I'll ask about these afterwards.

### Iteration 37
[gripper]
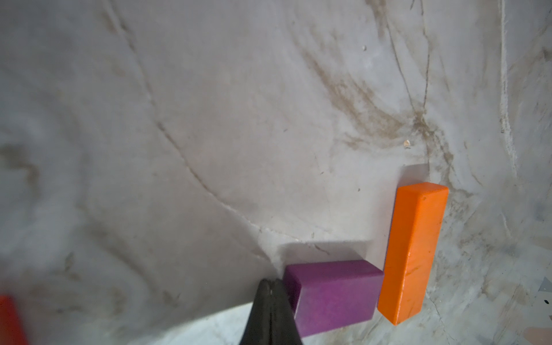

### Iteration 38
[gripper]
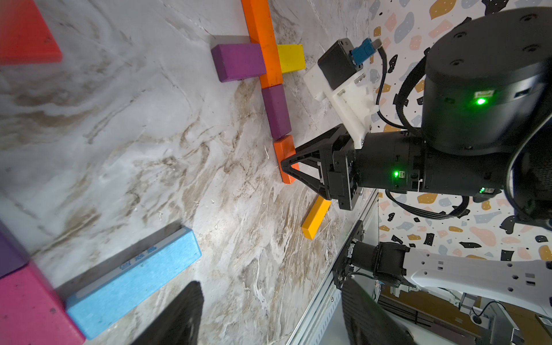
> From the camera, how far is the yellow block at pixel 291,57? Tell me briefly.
10.3 in, roughly.
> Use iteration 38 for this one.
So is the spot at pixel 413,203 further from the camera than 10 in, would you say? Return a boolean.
true
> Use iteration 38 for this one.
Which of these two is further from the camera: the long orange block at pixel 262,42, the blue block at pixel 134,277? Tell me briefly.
The long orange block is the more distant one.
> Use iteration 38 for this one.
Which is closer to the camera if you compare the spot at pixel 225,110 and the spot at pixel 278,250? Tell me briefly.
That's the spot at pixel 225,110.
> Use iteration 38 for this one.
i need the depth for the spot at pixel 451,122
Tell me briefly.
Somewhere near 4.8 in.
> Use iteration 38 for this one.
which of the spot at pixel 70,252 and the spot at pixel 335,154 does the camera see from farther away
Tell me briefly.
That would be the spot at pixel 335,154.
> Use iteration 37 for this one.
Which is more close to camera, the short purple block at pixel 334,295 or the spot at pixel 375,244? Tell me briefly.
The short purple block at pixel 334,295 is closer to the camera.
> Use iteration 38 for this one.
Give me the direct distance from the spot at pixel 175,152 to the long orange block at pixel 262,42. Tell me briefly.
Close to 6.1 in.
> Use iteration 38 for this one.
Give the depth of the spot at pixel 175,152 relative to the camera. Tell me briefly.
It's 6.8 in away.
